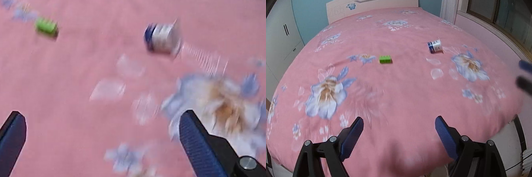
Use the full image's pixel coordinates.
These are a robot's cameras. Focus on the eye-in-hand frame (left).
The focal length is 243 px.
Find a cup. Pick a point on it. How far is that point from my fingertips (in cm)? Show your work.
Where the fingertips would meet: pixel (103, 120), depth: about 12.9 cm
Cup: pixel (162, 37), depth: about 45.0 cm
Ahead = object depth - fingertip depth = 45.0 - 12.9 = 32.1 cm
Right of the fingertips: about 11.5 cm
Down from the fingertips: about -6.8 cm
Distance = sqrt(ahead^2 + right^2 + down^2) = sqrt(32.1^2 + 11.5^2 + (-6.8)^2) = 34.8 cm
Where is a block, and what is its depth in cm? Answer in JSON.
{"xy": [47, 27], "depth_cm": 47.7}
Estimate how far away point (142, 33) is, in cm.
52.2
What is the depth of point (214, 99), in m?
0.38
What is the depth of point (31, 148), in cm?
27.6
